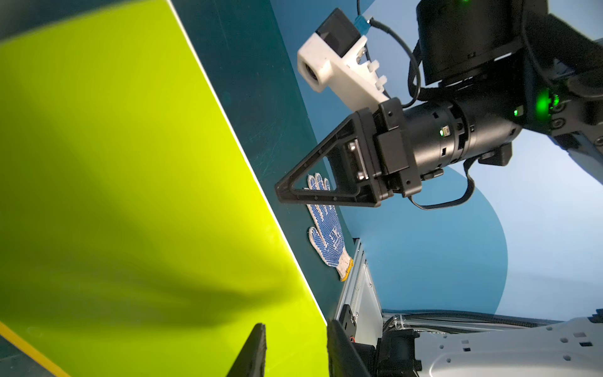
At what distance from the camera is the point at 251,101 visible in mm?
293

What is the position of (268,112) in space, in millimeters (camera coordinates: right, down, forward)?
(-46, -128, 325)

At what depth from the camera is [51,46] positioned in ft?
0.201

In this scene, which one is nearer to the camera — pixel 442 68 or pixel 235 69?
pixel 442 68

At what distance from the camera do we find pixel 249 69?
0.301 meters

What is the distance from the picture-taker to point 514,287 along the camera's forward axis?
1.716ft

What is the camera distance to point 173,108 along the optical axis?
64 millimetres

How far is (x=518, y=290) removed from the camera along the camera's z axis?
20.64 inches

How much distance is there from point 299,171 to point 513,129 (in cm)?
17.3

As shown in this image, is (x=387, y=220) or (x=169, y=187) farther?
(x=387, y=220)

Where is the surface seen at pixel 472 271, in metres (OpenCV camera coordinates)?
(0.451, 0.169, 0.543)

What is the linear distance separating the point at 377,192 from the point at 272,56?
32.3 cm

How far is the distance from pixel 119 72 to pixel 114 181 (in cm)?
3.1

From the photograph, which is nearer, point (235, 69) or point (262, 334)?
point (262, 334)

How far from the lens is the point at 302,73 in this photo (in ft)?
0.619

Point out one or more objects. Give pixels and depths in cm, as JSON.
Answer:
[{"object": "cover", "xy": [131, 163], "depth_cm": 6.3}]

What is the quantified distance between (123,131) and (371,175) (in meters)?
0.140

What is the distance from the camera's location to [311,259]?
36.8 cm
